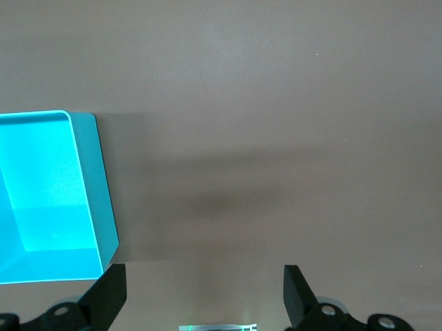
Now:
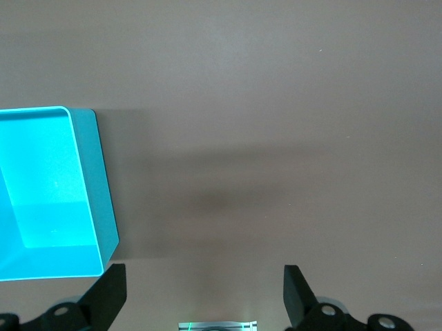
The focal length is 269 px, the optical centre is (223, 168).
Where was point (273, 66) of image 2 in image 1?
[271, 70]
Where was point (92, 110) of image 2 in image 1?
[92, 114]
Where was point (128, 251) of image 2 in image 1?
[127, 254]
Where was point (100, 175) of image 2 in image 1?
[100, 178]
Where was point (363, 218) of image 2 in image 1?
[362, 220]
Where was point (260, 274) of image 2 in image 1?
[259, 277]
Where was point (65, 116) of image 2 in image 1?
[66, 119]
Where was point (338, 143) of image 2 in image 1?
[336, 145]
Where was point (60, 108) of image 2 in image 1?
[61, 112]
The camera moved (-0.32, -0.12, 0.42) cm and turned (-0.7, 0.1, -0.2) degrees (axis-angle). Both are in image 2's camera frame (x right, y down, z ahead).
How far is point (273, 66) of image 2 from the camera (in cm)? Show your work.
Match in image 1: (271, 70)
Lens distortion: small
Without the rotation = (271, 70) rotated by (0.7, -0.1, 0.2) degrees = (271, 66)
Parallax in x = 271 - 273 = -2 px, too small to triangulate
Estimated depth ≈ 49.1 cm
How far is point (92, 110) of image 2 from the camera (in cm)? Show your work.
Match in image 1: (92, 114)
Lens distortion: small
Without the rotation = (92, 114) rotated by (0.7, -0.1, 0.2) degrees = (91, 110)
Parallax in x = 91 - 92 = -1 px, too small to triangulate
Estimated depth ≈ 51.7 cm
